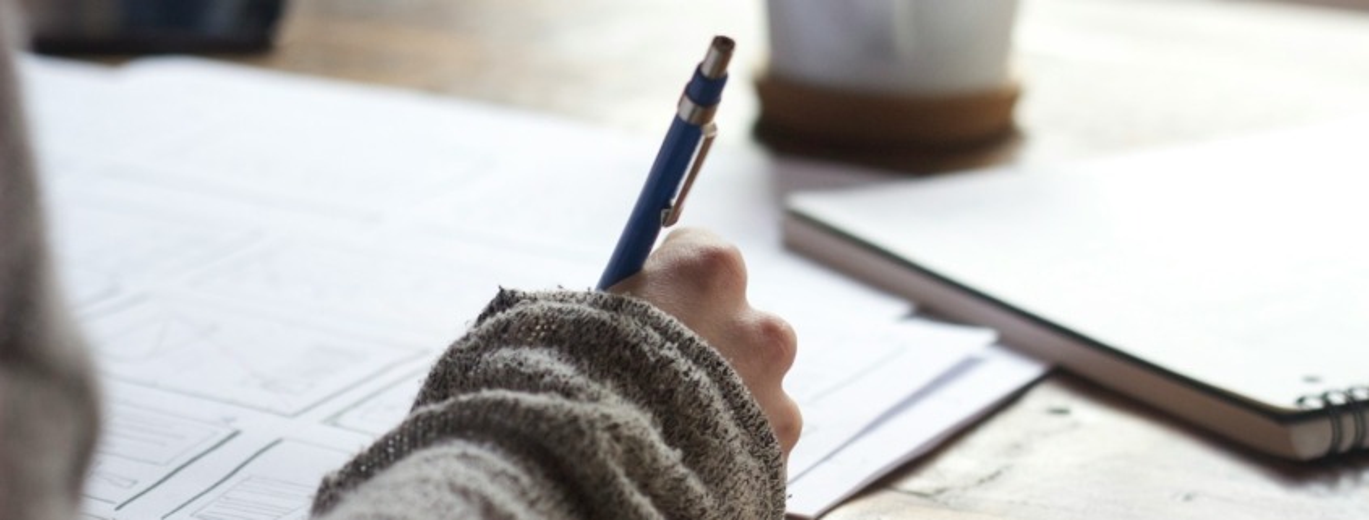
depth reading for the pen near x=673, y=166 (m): 0.721
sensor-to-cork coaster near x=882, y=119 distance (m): 1.097
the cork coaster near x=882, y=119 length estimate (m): 0.111
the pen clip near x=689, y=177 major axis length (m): 0.033
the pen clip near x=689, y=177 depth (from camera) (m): 0.727
